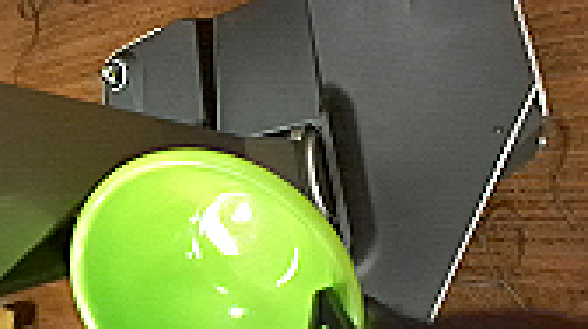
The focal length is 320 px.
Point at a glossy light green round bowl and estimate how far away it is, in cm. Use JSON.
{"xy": [208, 250], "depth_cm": 16.6}
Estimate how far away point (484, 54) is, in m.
0.35
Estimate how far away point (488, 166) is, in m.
0.33
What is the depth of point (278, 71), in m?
0.48
